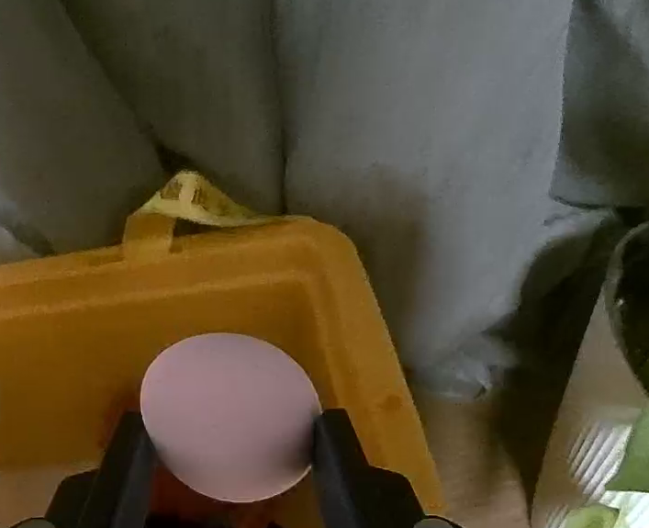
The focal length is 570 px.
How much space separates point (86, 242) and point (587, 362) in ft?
0.696

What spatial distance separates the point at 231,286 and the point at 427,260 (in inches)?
3.24

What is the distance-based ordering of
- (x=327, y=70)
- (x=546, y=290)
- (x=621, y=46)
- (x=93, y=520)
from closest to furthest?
(x=93, y=520) < (x=327, y=70) < (x=621, y=46) < (x=546, y=290)

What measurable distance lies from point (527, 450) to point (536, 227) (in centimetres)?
14.0

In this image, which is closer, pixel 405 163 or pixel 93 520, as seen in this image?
pixel 93 520

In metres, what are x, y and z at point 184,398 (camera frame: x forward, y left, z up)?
(0.105, 0.026, -0.026)

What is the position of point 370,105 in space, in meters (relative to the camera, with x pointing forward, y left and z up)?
(0.182, -0.016, 0.052)

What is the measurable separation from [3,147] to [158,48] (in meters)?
0.074

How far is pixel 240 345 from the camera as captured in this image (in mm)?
113

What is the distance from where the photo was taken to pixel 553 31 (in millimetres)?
164

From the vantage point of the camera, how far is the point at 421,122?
183 millimetres

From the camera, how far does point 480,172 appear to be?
202 mm

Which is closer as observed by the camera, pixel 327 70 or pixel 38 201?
pixel 327 70

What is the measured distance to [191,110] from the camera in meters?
0.212

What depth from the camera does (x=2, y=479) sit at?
10.49 inches

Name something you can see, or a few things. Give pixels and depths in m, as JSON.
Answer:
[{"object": "round pink puff", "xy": [229, 416], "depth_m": 0.104}]

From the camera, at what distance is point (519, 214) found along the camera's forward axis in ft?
0.748

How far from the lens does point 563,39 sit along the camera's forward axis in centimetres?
17.2
